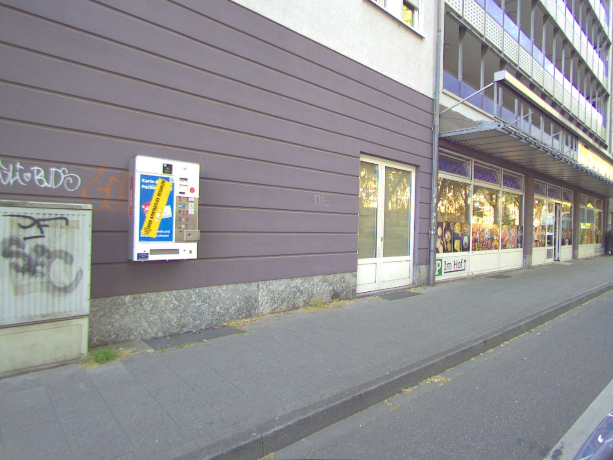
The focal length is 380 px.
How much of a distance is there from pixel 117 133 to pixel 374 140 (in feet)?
14.0

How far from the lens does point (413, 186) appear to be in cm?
777

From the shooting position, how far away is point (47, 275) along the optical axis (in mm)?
3282

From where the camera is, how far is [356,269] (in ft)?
21.4

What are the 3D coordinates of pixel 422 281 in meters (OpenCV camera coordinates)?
(2.45, 1.03, 7.97)

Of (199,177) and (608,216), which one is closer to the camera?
(199,177)

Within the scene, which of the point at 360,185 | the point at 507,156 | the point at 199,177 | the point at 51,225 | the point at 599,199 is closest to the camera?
the point at 51,225

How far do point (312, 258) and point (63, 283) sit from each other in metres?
3.28

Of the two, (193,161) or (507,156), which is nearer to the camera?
(193,161)

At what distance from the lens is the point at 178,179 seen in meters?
4.10

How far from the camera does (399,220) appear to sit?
7.65 meters

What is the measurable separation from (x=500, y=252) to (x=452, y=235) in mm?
3055

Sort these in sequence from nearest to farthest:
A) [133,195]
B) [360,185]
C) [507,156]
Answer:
[133,195] < [360,185] < [507,156]

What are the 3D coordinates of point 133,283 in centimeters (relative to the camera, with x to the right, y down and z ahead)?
(-181, 54, 405)

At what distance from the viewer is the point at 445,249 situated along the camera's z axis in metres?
8.89

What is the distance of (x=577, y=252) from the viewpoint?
16.7 m

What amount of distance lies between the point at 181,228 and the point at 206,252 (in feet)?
1.94

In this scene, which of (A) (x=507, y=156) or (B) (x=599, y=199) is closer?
(A) (x=507, y=156)

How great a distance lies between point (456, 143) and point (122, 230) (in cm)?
753

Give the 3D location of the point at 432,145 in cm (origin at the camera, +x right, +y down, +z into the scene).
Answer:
(271, -174, 808)

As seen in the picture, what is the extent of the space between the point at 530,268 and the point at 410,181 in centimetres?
670

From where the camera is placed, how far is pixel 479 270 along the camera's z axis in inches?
396

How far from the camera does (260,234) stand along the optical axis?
5165 millimetres
